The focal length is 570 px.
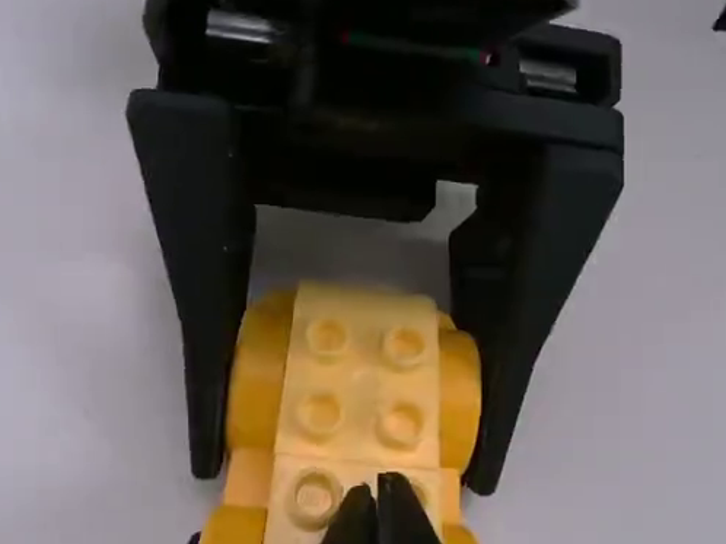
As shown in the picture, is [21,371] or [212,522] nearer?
[212,522]

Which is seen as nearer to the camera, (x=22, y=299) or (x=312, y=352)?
(x=312, y=352)

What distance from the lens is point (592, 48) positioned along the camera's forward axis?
0.12m

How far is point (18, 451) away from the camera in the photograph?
0.13 m

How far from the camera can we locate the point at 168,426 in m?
0.14

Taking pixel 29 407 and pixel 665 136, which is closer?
pixel 29 407

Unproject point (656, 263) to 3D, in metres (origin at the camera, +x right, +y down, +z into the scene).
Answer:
(0.103, -0.003, 0.197)

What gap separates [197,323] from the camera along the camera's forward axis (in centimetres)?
11.4

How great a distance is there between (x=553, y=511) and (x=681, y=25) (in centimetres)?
26.6

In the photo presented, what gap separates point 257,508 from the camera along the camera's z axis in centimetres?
10.3

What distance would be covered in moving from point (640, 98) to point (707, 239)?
0.255 feet

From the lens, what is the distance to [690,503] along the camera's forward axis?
149 millimetres

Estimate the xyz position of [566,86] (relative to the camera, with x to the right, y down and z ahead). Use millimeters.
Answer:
(43, -39, 121)

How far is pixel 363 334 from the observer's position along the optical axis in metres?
0.12

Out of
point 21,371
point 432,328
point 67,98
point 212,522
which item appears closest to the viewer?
point 212,522

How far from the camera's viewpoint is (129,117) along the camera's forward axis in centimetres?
9.8

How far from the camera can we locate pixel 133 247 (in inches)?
6.61

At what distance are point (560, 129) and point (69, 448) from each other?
130 millimetres

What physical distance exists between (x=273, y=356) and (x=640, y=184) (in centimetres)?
17.1

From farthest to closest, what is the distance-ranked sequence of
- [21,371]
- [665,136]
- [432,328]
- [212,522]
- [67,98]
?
[665,136]
[67,98]
[21,371]
[432,328]
[212,522]

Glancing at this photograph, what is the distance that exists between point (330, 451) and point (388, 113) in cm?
6.3

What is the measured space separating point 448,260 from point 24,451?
0.13 metres

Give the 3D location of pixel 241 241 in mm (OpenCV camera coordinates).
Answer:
(-25, -6, 120)
